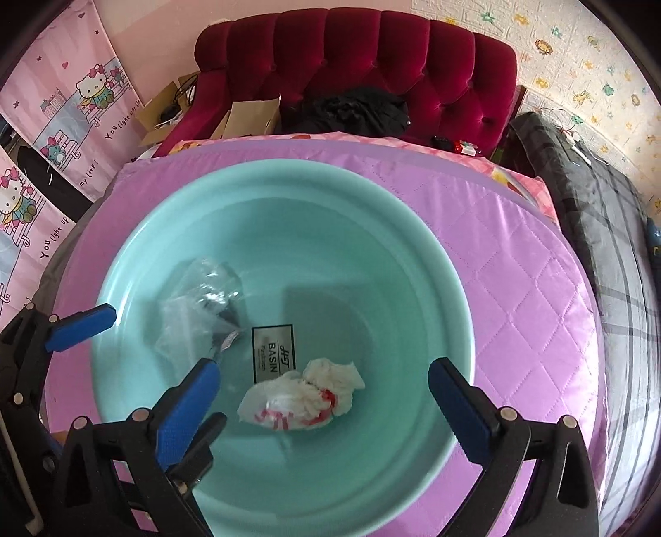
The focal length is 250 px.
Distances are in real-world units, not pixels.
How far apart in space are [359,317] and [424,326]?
3.08 inches

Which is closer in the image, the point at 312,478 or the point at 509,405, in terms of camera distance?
the point at 312,478

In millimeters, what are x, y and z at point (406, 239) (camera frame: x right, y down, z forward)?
(51, -30, 155)

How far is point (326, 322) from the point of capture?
8.79 inches

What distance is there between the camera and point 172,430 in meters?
0.064

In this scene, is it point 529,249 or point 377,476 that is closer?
point 377,476

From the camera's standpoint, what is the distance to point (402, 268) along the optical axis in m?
0.163

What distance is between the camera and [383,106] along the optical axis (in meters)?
0.639

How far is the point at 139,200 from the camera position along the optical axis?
292 millimetres

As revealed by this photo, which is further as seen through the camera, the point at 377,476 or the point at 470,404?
the point at 377,476

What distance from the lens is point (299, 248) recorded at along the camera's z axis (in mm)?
223

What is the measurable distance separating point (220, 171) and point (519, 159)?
121.9cm

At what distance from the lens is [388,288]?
18.6cm

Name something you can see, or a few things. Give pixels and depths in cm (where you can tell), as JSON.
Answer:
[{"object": "dark plaid bed", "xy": [599, 198]}, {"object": "crumpled clear plastic bag", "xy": [198, 302]}, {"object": "black label", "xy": [273, 351], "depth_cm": 21.8}, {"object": "teal basin", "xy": [289, 167], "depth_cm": 17.3}, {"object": "black garment", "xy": [351, 110], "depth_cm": 63.5}, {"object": "red tufted sofa", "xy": [372, 54]}]

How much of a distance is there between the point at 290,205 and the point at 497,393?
0.252 m

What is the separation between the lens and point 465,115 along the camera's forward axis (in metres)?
0.679

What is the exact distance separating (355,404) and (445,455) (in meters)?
0.100

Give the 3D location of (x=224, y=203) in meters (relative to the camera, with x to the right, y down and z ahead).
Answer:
(-0.083, -0.069, 0.189)
